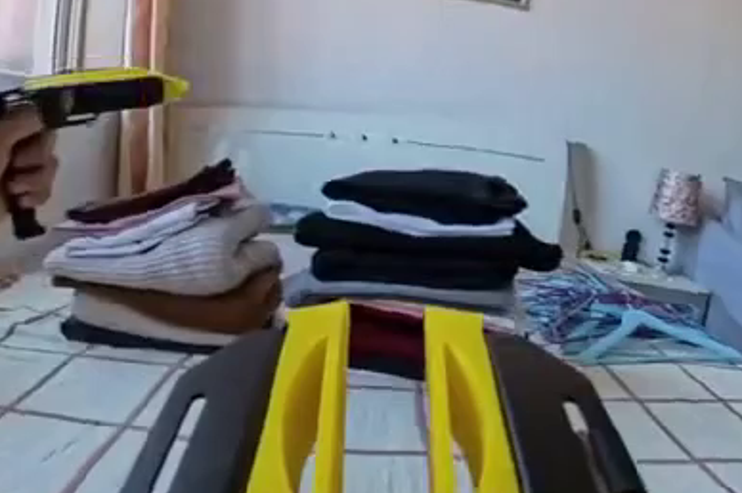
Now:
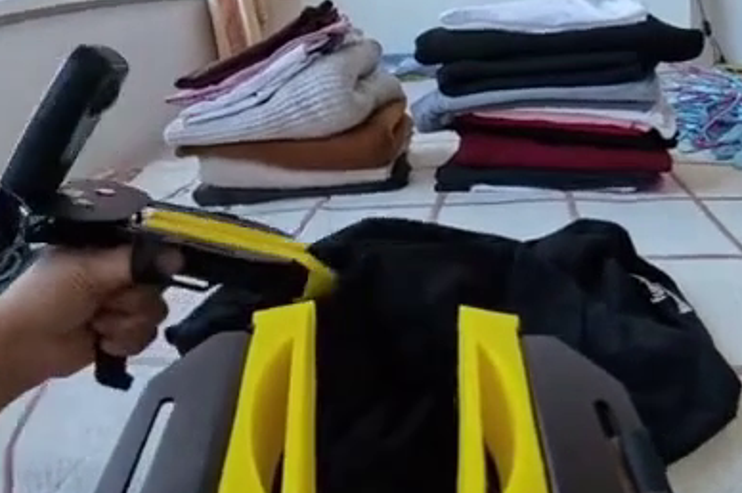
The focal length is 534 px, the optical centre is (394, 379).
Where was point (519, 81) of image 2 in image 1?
[385, 275]
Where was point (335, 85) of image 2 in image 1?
[216, 249]
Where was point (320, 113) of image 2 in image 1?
[197, 274]
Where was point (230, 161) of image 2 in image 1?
[103, 301]
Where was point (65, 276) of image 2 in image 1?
moved
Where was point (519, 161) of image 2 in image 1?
[376, 348]
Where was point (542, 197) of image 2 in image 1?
[393, 386]
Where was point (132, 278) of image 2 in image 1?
moved
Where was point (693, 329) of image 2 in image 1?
out of view
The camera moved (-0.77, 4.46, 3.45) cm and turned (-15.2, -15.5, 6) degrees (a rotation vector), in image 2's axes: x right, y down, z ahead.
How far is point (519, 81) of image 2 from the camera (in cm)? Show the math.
In image 1: (385, 275)
Lens distortion: too large to triangulate
Depth by eye ≈ 59.8 cm
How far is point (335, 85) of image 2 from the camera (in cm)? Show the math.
In image 1: (216, 249)
Lens distortion: too large to triangulate
Depth by eye ≈ 67.3 cm
